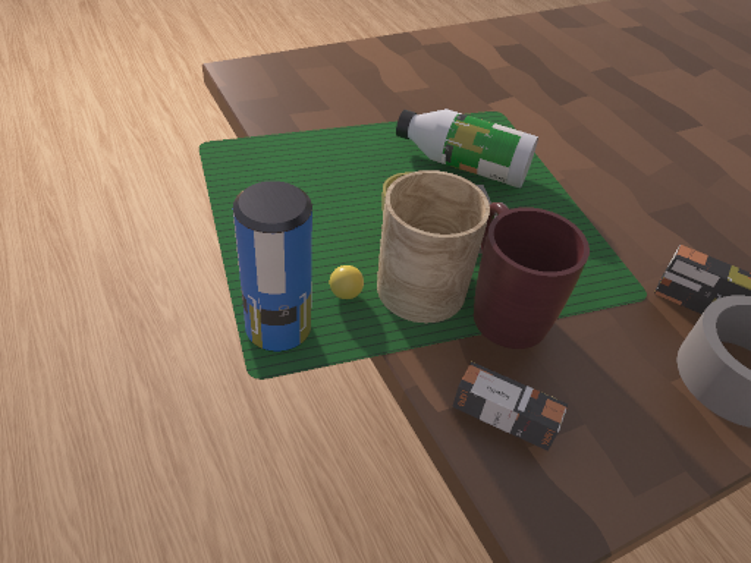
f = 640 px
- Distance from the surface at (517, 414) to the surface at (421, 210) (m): 0.193 metres
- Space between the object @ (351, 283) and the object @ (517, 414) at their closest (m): 0.116 metres
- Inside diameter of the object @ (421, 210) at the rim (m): 0.075 metres
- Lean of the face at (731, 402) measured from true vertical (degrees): 0°
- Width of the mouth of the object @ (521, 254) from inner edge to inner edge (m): 0.069 metres
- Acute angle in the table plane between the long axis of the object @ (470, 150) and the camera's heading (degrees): 71°
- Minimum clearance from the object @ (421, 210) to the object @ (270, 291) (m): 0.065 metres
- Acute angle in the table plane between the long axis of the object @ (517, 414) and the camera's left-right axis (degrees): 27°
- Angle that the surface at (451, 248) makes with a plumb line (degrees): 0°
